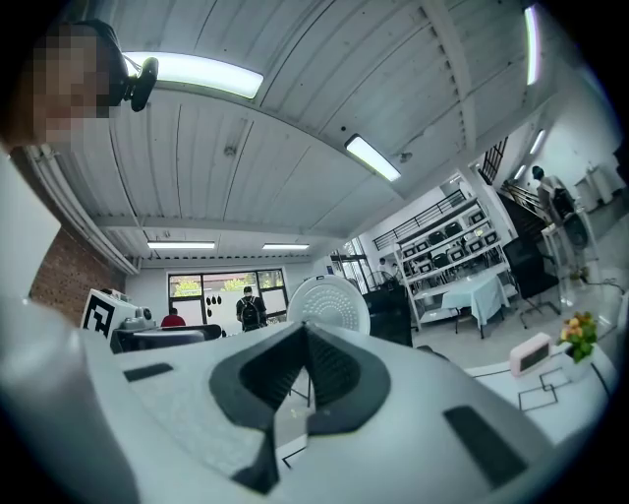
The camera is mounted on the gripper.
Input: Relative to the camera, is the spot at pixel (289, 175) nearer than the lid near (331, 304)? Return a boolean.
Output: False
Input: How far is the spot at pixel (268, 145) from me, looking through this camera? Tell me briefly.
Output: Roughly 1.47 m from the viewpoint.
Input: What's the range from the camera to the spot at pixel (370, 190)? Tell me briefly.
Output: Looks like 2.63 m.
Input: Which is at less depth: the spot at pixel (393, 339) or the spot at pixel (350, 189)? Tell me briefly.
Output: The spot at pixel (393, 339), by the look of it.
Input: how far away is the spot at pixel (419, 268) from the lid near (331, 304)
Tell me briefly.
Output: 3.02 m
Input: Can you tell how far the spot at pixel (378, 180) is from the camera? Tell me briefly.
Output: Roughly 2.20 m.
